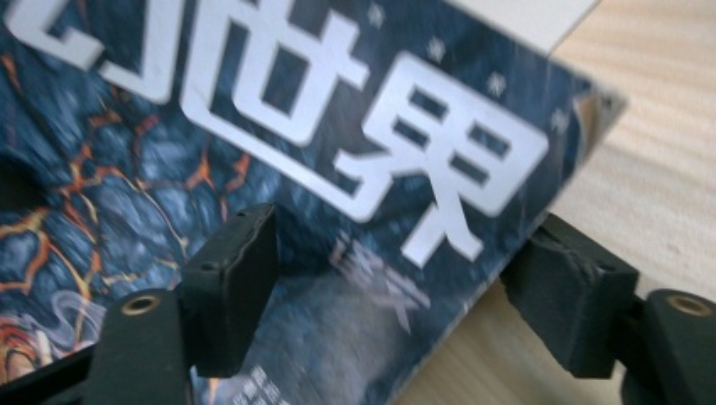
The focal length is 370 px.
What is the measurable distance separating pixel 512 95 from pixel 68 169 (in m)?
0.132

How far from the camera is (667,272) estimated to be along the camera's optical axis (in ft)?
0.310

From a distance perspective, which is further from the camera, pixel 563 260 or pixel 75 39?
pixel 75 39

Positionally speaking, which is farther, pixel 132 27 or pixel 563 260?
pixel 132 27

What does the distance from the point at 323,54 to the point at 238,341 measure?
67 mm

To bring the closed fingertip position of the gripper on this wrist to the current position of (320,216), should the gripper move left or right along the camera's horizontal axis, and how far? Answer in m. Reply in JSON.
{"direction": "left", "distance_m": 0.019}

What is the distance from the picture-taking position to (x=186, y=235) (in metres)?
0.117

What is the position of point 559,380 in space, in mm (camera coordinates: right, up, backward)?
(53, -47, -95)

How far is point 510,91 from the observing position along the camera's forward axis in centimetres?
8.1

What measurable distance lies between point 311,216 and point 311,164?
1.5cm

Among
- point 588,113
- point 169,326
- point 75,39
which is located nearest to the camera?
point 169,326

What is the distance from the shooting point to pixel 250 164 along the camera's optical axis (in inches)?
4.09

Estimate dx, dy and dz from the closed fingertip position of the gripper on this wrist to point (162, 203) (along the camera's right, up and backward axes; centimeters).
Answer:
(-7.0, 0.6, -0.3)

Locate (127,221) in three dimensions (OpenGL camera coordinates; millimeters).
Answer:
(-76, -7, -120)

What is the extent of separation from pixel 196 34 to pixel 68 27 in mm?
39

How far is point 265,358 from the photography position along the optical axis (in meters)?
0.111

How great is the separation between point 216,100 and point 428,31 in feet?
0.191

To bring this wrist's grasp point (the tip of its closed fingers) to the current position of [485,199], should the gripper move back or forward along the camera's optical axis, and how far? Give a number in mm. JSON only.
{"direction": "back", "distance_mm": 25}

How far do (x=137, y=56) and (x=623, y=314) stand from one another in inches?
5.01

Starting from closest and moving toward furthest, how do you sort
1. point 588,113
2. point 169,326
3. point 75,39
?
point 169,326 < point 588,113 < point 75,39

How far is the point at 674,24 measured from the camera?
0.394ft

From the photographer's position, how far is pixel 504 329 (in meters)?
0.106

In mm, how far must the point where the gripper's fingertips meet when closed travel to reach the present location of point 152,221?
75

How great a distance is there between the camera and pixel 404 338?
98mm

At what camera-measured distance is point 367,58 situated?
8.6 cm

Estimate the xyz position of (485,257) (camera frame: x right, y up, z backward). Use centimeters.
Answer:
(3.1, -1.4, -9.0)
